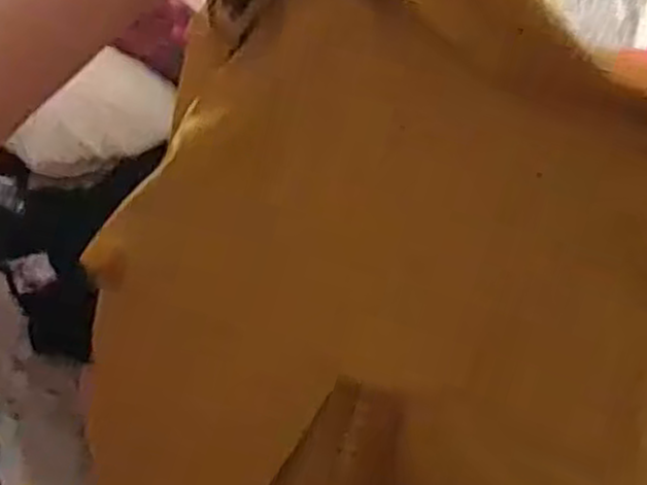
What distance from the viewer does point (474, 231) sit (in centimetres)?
46.8

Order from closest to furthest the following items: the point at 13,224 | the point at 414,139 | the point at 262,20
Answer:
the point at 262,20 < the point at 414,139 < the point at 13,224

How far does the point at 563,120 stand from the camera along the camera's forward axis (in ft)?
1.36

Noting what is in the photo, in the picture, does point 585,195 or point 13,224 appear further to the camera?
point 13,224

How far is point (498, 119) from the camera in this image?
1.383 feet

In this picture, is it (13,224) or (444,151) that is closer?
(444,151)

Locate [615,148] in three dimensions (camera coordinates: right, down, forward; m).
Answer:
(0.150, -0.048, 0.415)

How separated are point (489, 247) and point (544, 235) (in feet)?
0.11

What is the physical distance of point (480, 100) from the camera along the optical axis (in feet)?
1.36

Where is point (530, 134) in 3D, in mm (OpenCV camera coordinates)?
(109, -57, 423)

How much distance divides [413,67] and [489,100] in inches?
1.72

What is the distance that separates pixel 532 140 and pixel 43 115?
2.821 feet

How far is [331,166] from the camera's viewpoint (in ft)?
1.46

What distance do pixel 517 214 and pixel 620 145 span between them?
0.223 feet

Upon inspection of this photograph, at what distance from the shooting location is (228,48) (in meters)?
0.40

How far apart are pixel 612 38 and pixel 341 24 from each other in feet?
3.77

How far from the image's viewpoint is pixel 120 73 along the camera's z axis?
112.4 cm

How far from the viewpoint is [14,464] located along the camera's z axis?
1.03 metres

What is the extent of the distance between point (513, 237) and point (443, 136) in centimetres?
7.8

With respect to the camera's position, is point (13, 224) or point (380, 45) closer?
point (380, 45)

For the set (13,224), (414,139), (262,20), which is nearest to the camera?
(262,20)

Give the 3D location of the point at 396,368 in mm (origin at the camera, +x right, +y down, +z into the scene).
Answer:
(49, 85, 531)

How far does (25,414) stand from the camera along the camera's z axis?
1022 millimetres
